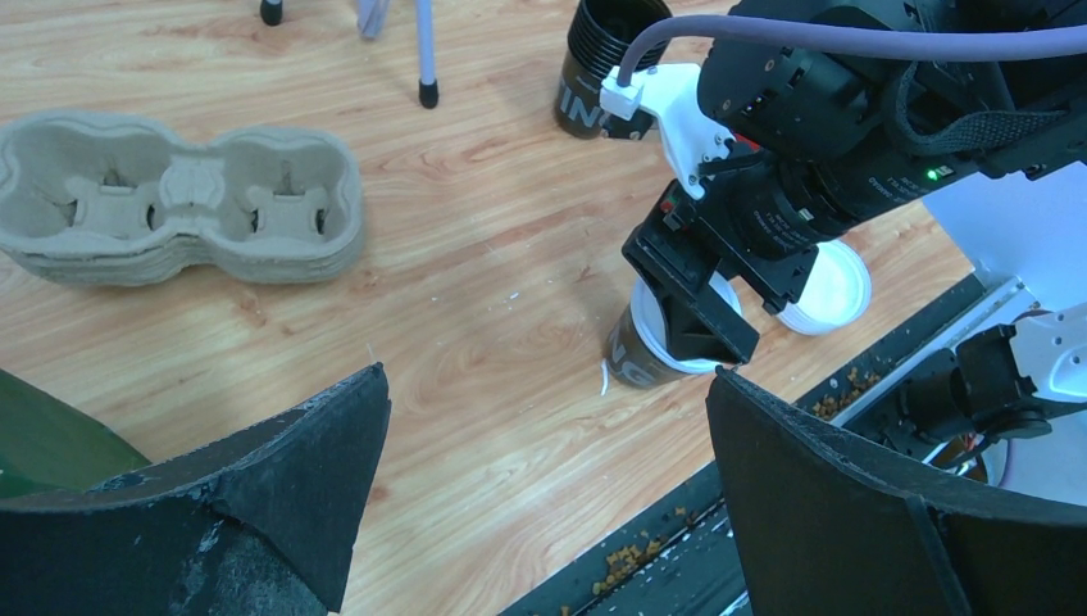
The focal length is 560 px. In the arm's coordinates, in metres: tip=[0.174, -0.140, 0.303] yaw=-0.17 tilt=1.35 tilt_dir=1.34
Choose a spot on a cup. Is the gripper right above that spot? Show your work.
Cup: at (594, 57)
Spot straight below the gripper: (439, 507)
Offset right in the image ~ 0.090 m
Offset up in the image ~ 0.370 m
Image right, in the arm's axes = (cos(yaw), sin(yaw)) = (cos(-0.17), sin(-0.17)) = (0.986, -0.169)
Image up, in the arm's axes = (-sin(yaw), cos(yaw)) = (0.169, 0.986)
Move = offset right * image right + offset up * image up = 0.090 * (0.986, -0.169) + 0.370 * (0.169, 0.986) = (0.151, 0.350) m
New position = tip + move = (0.174, -0.140) + (0.151, 0.350) = (0.325, 0.210) m
Distance to move = sqrt(0.151**2 + 0.350**2) = 0.381 m
Lined up (within 0.02 m)? 0.381 >= 0.02, so no
